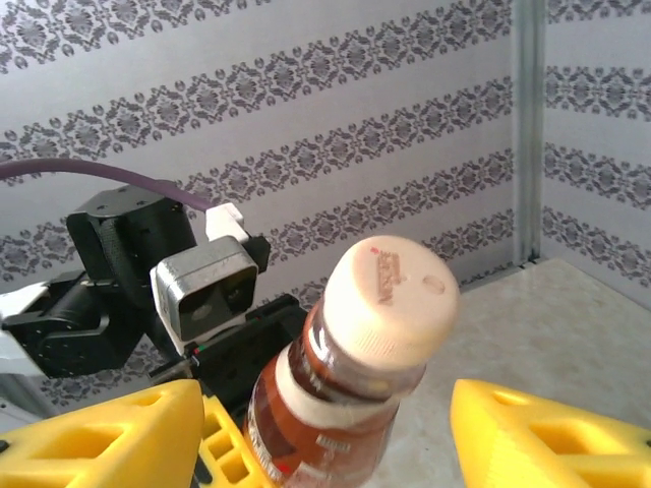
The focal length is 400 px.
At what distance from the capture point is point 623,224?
0.65 metres

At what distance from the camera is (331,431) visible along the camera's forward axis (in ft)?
0.41

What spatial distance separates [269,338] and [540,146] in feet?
2.38

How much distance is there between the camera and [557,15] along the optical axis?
62.9 cm

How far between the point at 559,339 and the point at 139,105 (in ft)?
2.43

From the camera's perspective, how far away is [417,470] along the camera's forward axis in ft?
1.72

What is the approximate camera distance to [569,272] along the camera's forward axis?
773 millimetres

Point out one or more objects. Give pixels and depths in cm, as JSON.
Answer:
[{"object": "cap", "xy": [392, 291], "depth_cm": 9.4}]

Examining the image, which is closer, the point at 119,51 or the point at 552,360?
the point at 119,51

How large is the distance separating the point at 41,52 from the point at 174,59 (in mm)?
163

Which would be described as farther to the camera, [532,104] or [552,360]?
[532,104]

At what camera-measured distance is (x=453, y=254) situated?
0.85 metres

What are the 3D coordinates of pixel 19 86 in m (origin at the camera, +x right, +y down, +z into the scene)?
(-0.403, -0.213, 0.522)

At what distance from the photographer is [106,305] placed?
0.907 ft

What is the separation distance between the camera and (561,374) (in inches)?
23.26

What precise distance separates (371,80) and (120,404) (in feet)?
2.14

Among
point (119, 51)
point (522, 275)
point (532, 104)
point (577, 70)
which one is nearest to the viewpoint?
point (119, 51)

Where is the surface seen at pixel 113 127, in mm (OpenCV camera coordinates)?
(-306, -174, 572)
